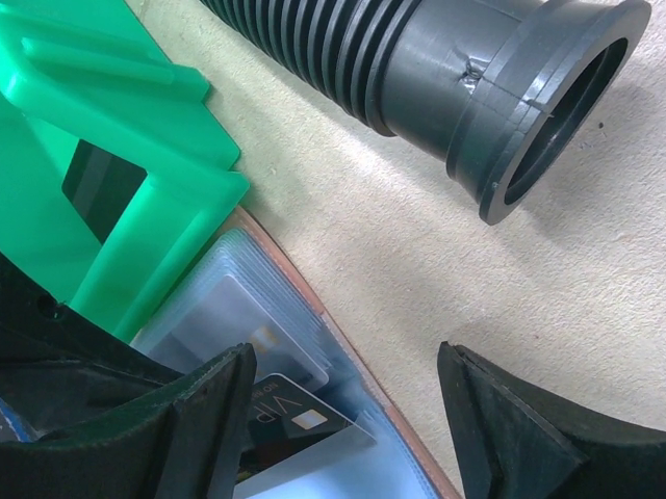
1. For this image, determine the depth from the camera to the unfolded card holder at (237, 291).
16.8 cm
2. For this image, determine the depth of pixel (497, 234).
13.8 cm
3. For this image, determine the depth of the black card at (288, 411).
16.5 cm
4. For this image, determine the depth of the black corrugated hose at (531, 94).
8.0 cm
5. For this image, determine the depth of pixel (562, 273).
13.0 cm
